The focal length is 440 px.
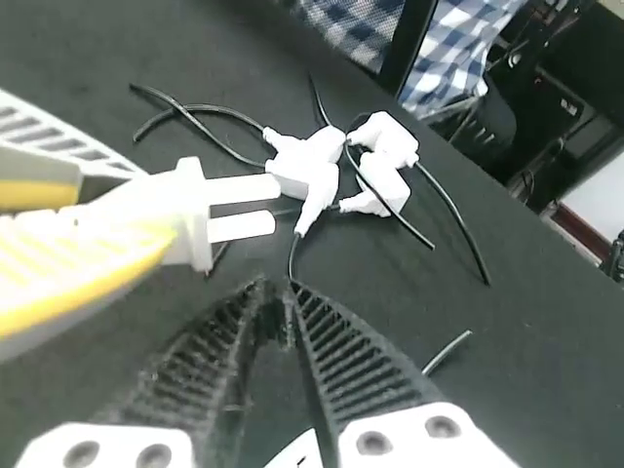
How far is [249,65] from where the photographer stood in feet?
1.388

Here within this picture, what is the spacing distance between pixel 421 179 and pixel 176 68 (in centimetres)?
24.0

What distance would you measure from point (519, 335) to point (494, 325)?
0.021 m

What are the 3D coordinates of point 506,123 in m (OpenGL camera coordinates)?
(0.434, 0.226, -0.965)

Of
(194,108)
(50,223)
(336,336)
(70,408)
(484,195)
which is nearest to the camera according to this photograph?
(50,223)

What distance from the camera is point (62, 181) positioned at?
0.086m

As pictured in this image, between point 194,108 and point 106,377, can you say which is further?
point 194,108

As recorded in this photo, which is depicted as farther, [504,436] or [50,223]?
[504,436]

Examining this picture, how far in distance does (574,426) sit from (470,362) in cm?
8.7

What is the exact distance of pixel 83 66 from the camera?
0.355 metres

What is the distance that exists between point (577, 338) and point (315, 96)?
0.311 m

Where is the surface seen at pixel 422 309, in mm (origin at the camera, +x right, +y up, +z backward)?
(86, -60, -328)

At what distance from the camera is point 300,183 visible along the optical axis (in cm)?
32.9

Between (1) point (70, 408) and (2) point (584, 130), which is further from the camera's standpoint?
(2) point (584, 130)

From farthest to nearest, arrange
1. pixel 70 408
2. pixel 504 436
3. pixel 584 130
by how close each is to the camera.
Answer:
1. pixel 584 130
2. pixel 504 436
3. pixel 70 408

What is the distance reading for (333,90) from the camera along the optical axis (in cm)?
44.4

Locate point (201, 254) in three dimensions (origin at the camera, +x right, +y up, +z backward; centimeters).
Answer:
(-2.2, -0.6, -9.1)

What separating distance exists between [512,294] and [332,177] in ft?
0.586

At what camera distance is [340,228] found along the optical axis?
34.6 centimetres

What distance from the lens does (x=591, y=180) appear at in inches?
55.45

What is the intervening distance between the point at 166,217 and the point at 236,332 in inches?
1.35

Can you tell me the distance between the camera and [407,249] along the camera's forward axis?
35.6cm

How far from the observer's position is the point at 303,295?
0.385 ft
